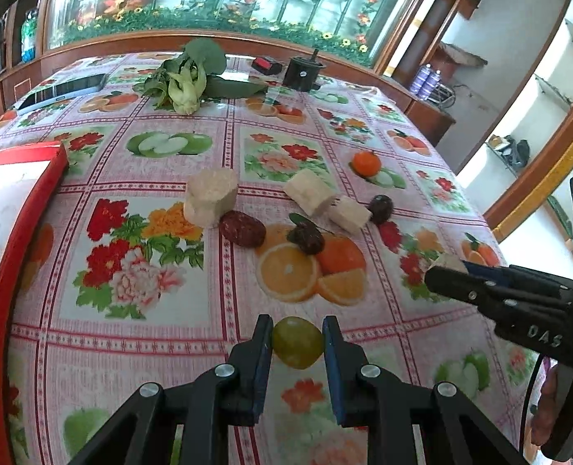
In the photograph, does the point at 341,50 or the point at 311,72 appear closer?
the point at 311,72

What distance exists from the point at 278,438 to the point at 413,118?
154.5 cm

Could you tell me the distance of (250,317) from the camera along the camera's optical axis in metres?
0.141

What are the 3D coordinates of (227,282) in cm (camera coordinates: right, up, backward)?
(-3.6, -3.0, -15.1)

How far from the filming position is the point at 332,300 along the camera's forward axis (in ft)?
0.540

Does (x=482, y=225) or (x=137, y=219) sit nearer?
(x=137, y=219)

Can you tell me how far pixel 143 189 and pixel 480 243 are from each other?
1.277 ft

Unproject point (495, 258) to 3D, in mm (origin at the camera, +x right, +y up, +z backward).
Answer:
(286, -28, -263)

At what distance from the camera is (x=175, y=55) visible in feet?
1.337

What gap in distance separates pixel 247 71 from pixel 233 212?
0.409 meters

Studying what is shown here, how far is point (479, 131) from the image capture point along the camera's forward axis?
1034 mm

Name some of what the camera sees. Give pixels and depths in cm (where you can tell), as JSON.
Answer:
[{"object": "red-rimmed tray", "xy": [27, 208]}, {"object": "small round green fruit", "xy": [297, 342], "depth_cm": 10.4}]

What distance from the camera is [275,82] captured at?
42.3cm

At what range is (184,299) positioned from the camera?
0.135 metres

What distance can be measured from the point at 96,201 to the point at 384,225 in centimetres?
25.5

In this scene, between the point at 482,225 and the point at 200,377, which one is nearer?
the point at 200,377

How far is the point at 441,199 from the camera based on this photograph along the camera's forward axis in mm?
311

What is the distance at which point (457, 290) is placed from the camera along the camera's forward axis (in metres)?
0.131
